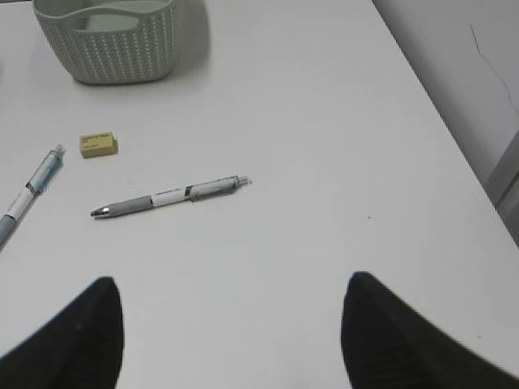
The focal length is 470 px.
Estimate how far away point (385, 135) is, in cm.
47.7
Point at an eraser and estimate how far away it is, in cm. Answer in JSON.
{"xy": [99, 144], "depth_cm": 46.1}
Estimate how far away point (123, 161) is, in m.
0.461
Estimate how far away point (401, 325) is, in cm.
9.1
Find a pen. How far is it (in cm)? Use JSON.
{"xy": [36, 186], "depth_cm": 43.3}
